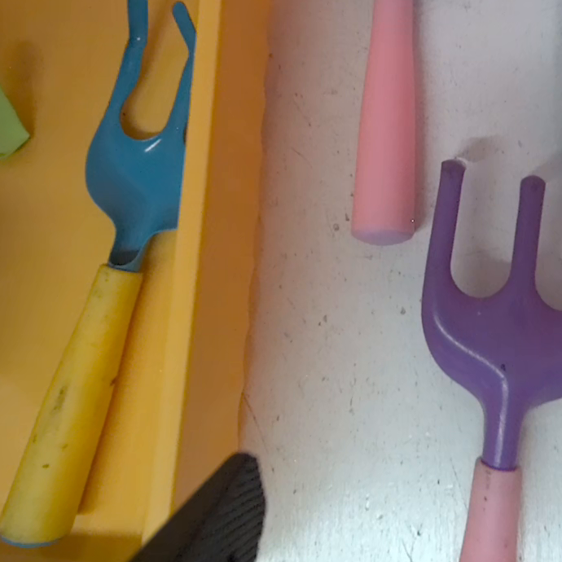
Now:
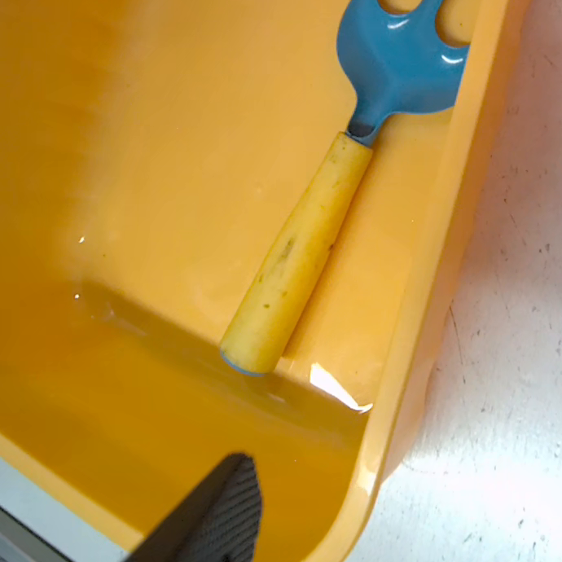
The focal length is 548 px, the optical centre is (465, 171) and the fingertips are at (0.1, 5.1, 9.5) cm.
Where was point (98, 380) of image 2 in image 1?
out of view
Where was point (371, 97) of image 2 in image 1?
[131, 222]
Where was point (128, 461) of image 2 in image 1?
out of view
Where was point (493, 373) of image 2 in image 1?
[297, 452]
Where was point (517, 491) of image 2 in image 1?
[339, 557]
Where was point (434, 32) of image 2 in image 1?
[183, 149]
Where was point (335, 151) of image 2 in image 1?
[98, 286]
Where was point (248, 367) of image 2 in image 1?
[34, 539]
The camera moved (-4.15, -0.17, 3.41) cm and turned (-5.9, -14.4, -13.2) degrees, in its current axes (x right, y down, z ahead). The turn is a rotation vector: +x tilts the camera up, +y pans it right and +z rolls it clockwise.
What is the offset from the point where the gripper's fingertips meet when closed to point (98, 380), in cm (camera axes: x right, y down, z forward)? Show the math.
Same point in image 1: out of view, so can't triangulate
Estimated depth ~ 24.9 cm
Right of the camera ~ -16.7 cm
Down from the camera ~ 8.9 cm
Offset = (right, down, depth) - fingertips = (-16.7, 8.9, 24.9) - (0.1, 5.1, 9.5) = (-16.8, 3.8, 15.4) cm
Would the fingertips close on that exact spot? no
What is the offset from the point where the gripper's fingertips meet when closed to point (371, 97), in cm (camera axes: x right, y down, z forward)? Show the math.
Same point in image 1: (131, 222)
Lens distortion: small
Corrected for the turn = (131, 222) rotated by (5.9, 14.4, 13.2) degrees = (300, 109)
Parallax in x = 300 - 371 = -71 px
Pixels from centre = 300 - 465 = -165 px
Depth = (focal length * move right - pixels from centre * move ahead) / parallax = (548 * (-4.15) - (-165) * 3.41) / (-71) = (-2274.2 - (-562.65)) / (-71) = -1711.55 / (-71) = 24.1 cm
Right of the camera ~ -4.1 cm
Down from the camera ~ -3.0 cm
Offset = (right, down, depth) - fingertips = (-4.1, -3.0, 24.1) - (0.1, 5.1, 9.5) = (-4.2, -8.1, 14.6) cm
Would the fingertips close on that exact spot? no
